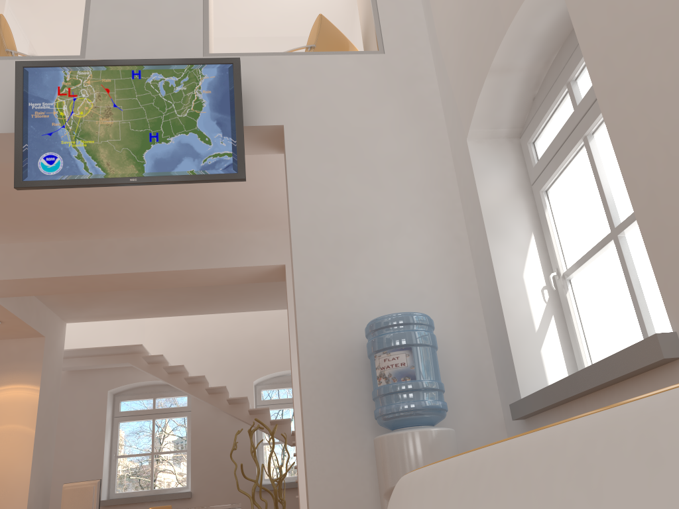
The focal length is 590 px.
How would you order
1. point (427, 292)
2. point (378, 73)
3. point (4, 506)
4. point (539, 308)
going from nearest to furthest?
point (539, 308), point (427, 292), point (378, 73), point (4, 506)

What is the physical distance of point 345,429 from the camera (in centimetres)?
321

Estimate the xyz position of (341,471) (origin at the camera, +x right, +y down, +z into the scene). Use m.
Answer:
(0.01, 1.15, 3.12)

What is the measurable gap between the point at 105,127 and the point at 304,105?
1.30 meters

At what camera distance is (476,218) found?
3.57 meters

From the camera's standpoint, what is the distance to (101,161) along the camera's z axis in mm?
3641

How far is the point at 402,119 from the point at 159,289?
15.5ft

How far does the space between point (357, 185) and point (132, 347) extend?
19.8 ft

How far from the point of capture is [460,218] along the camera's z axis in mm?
3793

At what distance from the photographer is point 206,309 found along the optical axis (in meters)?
8.54

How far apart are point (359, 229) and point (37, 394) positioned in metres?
5.75

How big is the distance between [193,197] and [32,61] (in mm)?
2048

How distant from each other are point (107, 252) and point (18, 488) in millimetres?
3246

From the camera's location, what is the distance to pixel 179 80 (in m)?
3.77

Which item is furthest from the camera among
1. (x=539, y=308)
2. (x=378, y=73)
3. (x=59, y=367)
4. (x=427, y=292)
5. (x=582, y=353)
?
(x=59, y=367)

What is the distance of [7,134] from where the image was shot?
3.80 m

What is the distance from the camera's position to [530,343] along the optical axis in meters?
3.17

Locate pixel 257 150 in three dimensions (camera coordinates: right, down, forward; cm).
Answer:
(-59, -75, 422)

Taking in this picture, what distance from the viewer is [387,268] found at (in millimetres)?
3610

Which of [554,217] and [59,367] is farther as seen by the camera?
[59,367]

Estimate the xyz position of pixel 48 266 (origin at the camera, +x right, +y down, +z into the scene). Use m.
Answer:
(-2.96, 0.13, 5.99)

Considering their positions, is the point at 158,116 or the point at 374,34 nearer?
the point at 158,116
